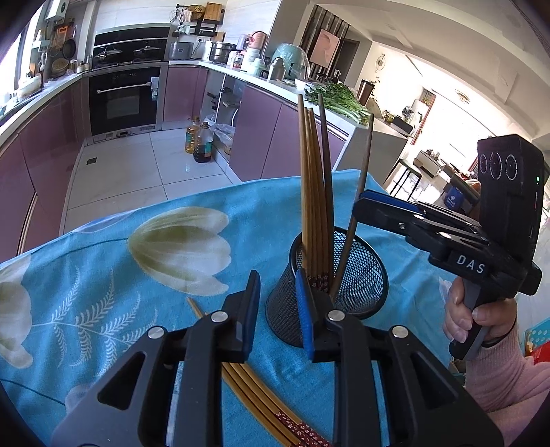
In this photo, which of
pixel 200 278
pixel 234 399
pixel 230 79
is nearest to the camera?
pixel 234 399

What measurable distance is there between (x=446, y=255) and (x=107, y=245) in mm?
303

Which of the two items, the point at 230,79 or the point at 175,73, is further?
the point at 175,73

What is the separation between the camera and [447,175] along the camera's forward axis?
364.8cm

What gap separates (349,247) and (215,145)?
1.744 metres

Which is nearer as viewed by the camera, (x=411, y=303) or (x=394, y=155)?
(x=411, y=303)

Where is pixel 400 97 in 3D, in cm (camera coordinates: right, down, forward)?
(320.9, -323.6, 407.5)

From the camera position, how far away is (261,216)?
30.1cm

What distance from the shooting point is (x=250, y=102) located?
112.2 centimetres

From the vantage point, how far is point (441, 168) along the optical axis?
341.8 centimetres

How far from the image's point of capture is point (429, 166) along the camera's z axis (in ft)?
11.542

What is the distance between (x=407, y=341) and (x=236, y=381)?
0.158 m

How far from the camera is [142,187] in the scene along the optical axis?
127.7 centimetres

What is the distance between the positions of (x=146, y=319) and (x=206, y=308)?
65 millimetres

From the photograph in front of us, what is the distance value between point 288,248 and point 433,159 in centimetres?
493.0

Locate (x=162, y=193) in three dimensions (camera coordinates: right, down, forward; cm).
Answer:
(-78.5, -19.7, 129.7)

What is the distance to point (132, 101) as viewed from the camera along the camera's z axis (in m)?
1.464

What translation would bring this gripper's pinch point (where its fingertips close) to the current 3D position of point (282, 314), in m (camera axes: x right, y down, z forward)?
(0.005, 0.050, 0.053)

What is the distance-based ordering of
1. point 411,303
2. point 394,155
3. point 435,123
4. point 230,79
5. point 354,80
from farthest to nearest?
point 435,123 → point 354,80 → point 230,79 → point 394,155 → point 411,303

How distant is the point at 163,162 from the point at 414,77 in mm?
6076

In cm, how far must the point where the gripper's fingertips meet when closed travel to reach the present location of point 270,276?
11.6

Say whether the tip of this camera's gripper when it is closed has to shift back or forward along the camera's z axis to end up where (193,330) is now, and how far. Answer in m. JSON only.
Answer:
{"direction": "back", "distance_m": 0.063}

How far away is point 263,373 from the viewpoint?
16.2 centimetres

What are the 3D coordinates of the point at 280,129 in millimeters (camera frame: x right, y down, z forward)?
(16, -456, 978)

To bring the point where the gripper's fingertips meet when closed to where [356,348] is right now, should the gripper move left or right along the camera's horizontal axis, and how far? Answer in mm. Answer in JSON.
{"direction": "right", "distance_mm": 27}

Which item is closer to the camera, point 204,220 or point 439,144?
point 204,220

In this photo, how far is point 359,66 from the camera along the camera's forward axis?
319.2 cm
